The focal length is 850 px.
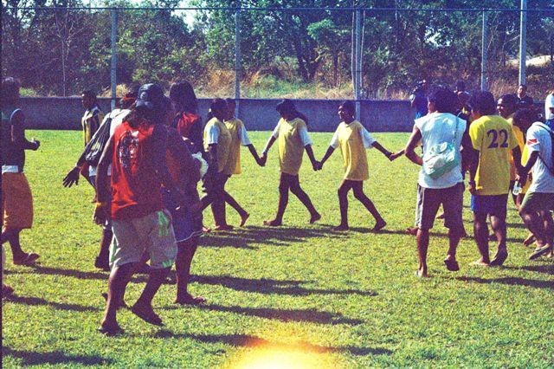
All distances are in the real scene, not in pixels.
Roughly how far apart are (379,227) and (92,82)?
15.8 metres

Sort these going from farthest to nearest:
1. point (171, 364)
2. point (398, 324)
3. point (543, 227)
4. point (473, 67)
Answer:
point (473, 67) > point (543, 227) > point (398, 324) > point (171, 364)

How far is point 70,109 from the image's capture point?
83.4 feet

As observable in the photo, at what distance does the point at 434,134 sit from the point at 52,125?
19694mm

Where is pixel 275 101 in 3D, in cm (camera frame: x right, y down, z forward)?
(-4, -244, 2522)

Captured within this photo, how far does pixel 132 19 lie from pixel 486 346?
20178mm

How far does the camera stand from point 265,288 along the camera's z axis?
294 inches

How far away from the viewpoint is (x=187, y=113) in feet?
25.8

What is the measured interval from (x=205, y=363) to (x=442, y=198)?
3355mm

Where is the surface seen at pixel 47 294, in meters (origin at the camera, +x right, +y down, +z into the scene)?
(-1.92, 0.92, 7.15)

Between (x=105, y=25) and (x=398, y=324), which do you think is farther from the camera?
(x=105, y=25)

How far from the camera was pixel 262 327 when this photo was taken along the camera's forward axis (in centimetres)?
617

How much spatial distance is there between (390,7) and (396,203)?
18.8 meters

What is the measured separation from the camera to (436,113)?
25.7 feet

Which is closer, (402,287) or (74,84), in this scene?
(402,287)

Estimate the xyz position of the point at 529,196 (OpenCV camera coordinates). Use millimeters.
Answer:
(2604, 121, 8812)

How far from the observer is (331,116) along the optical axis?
2577cm

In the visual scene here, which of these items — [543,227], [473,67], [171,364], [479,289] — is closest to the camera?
[171,364]

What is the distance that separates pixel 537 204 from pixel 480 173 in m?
0.89

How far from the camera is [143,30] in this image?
24.5 meters

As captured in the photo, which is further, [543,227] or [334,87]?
[334,87]

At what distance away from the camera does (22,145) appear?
7.87m

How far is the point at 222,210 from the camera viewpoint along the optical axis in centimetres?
1066
